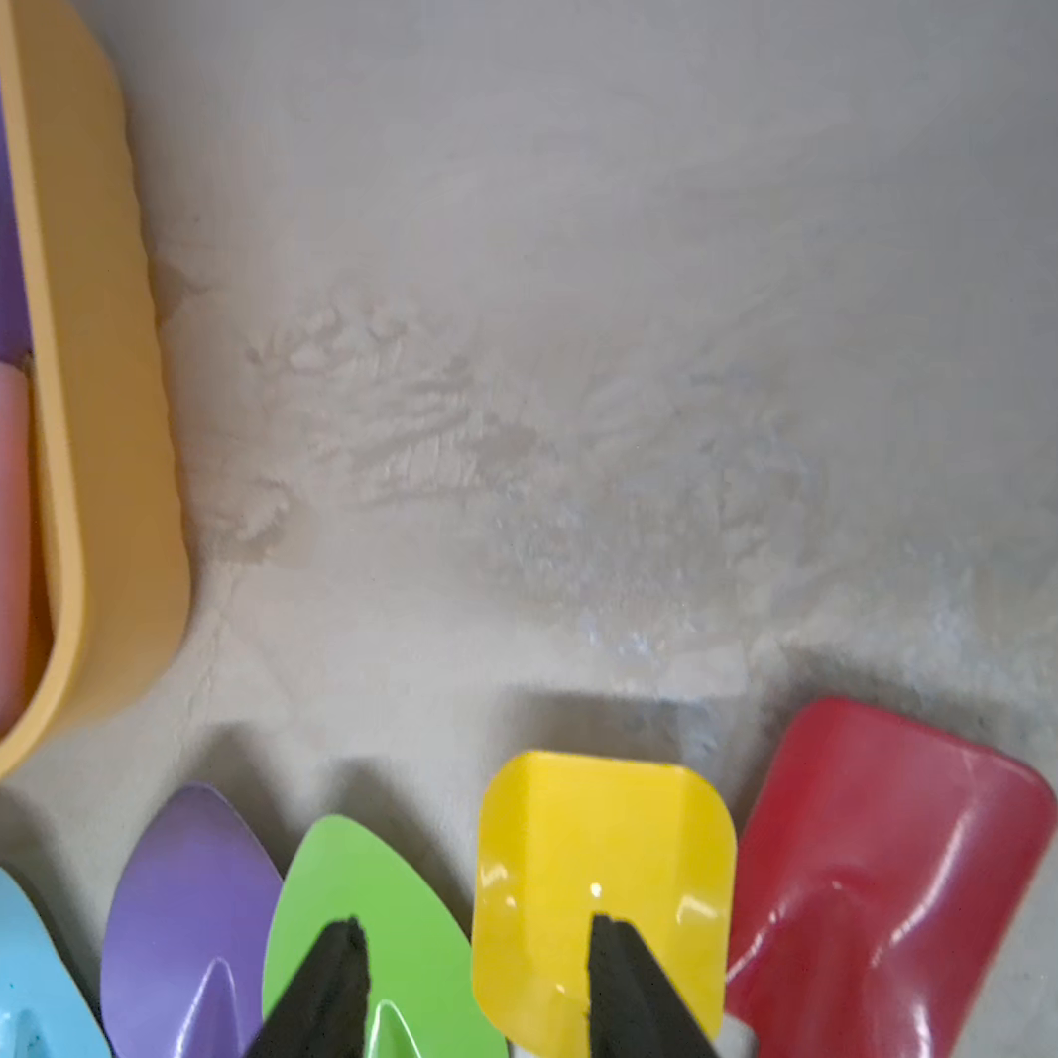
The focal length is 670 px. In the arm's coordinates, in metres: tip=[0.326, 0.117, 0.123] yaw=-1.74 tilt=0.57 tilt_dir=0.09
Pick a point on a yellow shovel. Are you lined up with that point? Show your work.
Yellow shovel: pixel (600, 837)
Spot straight below the gripper: (532, 810)
Offset right in the image ≈ 0.019 m
Offset up in the image ≈ -0.007 m
Image right, in the arm's axes = (cos(yaw), sin(yaw)) = (cos(-1.74), sin(-1.74)) = (-0.168, -0.986)
Image up, in the arm's axes = (-sin(yaw), cos(yaw)) = (0.986, -0.168)
Move = offset right × image right + offset up × image up = 0.019 × (-0.168, -0.986) + (-0.007) × (0.986, -0.168) = (-0.010, -0.018) m
Goal = tip + move = (0.326, 0.117) + (-0.010, -0.018) = (0.316, 0.099) m
Distance to move = √((-0.010)² + (-0.018)²) = 0.021 m
Lined up (within 0.02 m)? 0.021 ≥ 0.02, so no
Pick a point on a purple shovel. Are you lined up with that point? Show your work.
Purple shovel: pixel (190, 916)
Spot straight below the gripper: (532, 810)
Offset right in the image ≈ -0.109 m
Offset up in the image ≈ -0.038 m
Image right, in the arm's axes = (cos(yaw), sin(yaw)) = (cos(-1.74), sin(-1.74)) = (-0.168, -0.986)
Image up, in the arm's axes = (-sin(yaw), cos(yaw)) = (0.986, -0.168)
Move = offset right × image right + offset up × image up = -0.109 × (-0.168, -0.986) + (-0.038) × (0.986, -0.168) = (-0.019, 0.114) m
Goal = tip + move = (0.326, 0.117) + (-0.019, 0.114) = (0.307, 0.231) m
Distance to move = √((-0.019)² + 0.114²) = 0.116 m
Lined up (within 0.02 m)? 0.116 ≥ 0.02, so no
